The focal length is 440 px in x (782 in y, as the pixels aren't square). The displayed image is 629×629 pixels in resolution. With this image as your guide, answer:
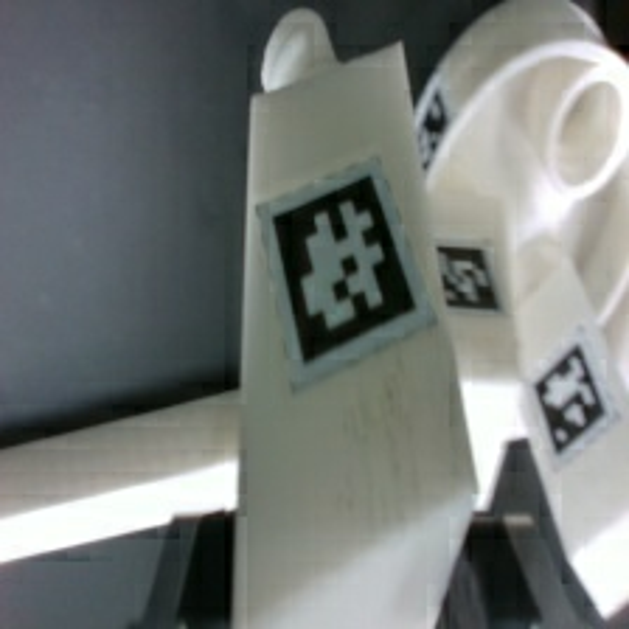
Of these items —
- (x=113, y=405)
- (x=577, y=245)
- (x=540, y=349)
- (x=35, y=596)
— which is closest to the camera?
(x=540, y=349)

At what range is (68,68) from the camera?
0.185m

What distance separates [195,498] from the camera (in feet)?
0.780

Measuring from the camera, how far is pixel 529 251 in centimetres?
21.4

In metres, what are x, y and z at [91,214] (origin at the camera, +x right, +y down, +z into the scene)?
(-0.107, -0.025, 0.209)

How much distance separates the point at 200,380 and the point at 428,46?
15.3 centimetres

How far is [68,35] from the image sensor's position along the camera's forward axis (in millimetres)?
180

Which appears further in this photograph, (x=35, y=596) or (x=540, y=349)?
(x=35, y=596)

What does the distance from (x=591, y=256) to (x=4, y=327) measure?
11.52 inches

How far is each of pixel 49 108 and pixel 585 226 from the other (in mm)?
245

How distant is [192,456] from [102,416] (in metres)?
0.058

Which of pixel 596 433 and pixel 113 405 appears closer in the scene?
pixel 596 433

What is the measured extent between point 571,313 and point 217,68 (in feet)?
0.535

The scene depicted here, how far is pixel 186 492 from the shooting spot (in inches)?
9.31

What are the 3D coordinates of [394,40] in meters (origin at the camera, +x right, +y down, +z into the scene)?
(0.032, -0.064, 0.187)

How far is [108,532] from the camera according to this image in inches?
9.55

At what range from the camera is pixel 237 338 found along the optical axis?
23.9cm

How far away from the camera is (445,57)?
0.190 metres

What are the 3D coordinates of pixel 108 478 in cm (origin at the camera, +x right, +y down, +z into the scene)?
(-11.3, 5.1, 23.8)

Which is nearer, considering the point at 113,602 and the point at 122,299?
the point at 122,299

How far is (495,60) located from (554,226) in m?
0.073

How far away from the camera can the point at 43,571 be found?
0.988 feet

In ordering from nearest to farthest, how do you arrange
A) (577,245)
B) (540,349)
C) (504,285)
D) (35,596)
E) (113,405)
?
(504,285) < (540,349) < (577,245) < (113,405) < (35,596)
